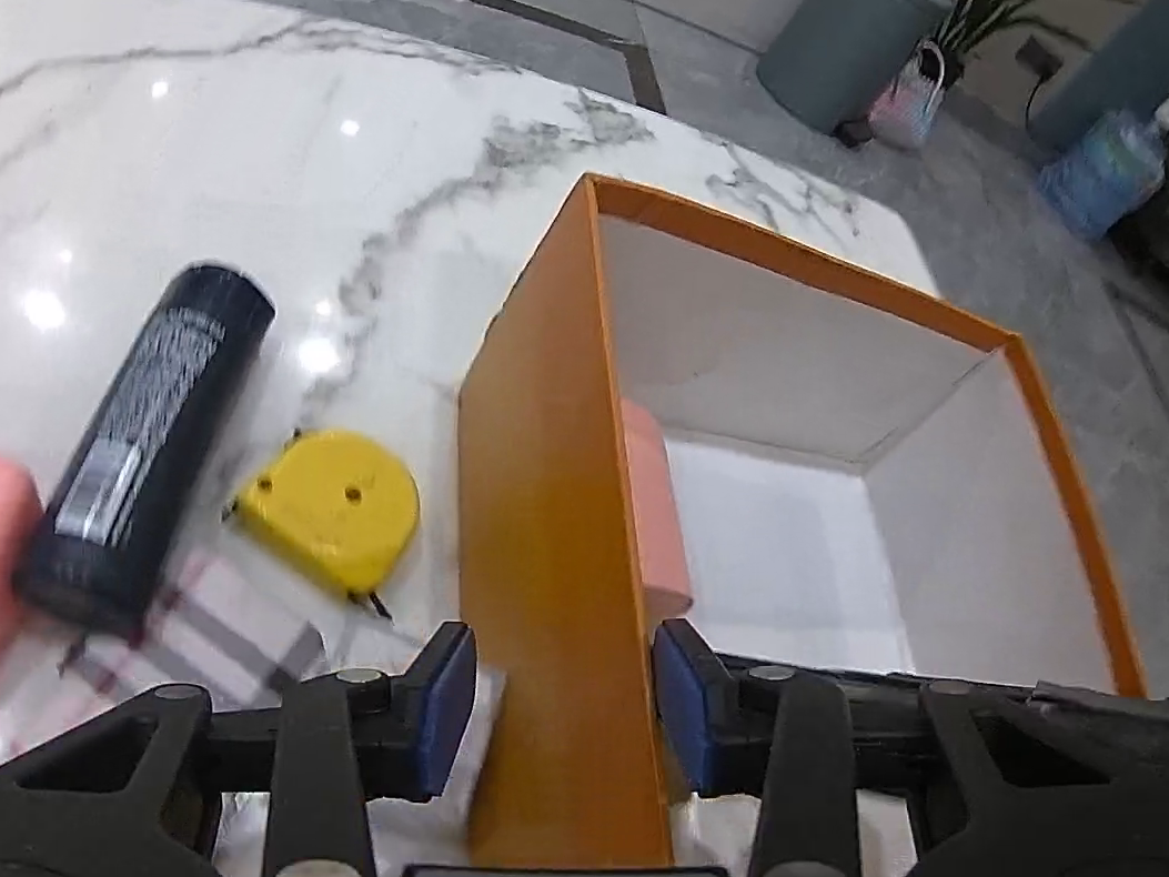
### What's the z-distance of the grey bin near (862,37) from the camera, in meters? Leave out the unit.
1.412

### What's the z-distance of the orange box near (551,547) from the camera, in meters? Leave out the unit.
0.214

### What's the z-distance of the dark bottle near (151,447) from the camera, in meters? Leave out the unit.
0.219

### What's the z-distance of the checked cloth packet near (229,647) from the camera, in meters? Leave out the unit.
0.218

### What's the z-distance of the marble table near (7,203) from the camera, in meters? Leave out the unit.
0.277

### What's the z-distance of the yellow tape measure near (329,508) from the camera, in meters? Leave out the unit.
0.257

